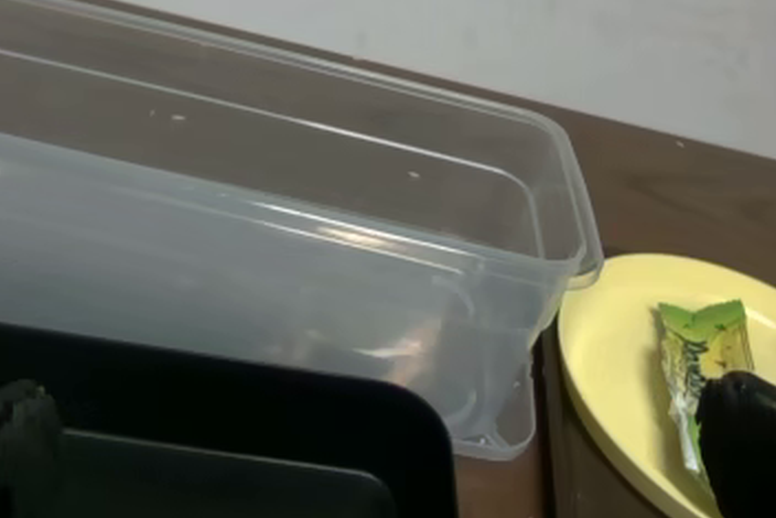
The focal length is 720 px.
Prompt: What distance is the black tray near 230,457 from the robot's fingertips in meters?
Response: 0.199 m.

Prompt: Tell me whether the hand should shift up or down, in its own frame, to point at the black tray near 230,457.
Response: Down.

